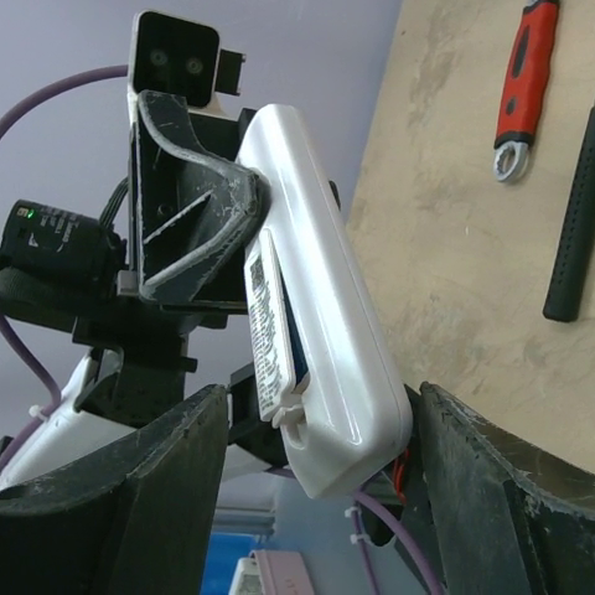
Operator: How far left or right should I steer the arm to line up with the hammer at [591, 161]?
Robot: 15.5 centimeters to the right
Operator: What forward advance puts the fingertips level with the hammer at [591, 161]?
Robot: about 18.9 centimeters
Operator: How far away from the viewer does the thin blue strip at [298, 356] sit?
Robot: about 15.2 centimeters
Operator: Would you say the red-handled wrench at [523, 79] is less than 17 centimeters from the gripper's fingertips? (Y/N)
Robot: N
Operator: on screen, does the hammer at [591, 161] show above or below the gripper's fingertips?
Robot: above
